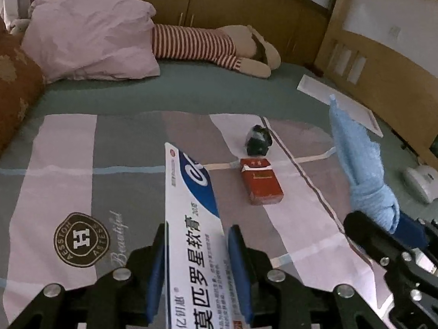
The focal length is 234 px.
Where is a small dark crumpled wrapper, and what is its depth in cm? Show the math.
Pixel: (259, 140)
Edge pixels: (248, 139), (271, 145)
Span in pixels = √((271 - 248)² + (145 - 139)²) = 24 px
True span ≈ 5.0 cm
Distance = focal length · true span / span in pixels = 234 · 5.0 / 24 = 48.8 cm
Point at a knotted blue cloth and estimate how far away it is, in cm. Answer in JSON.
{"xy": [359, 157], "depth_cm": 11.3}
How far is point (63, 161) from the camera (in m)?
0.366
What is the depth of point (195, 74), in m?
0.799
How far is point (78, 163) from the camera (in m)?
0.371
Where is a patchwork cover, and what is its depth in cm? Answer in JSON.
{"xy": [63, 157], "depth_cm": 37.4}
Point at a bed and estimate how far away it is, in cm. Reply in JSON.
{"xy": [131, 107], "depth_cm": 54.3}
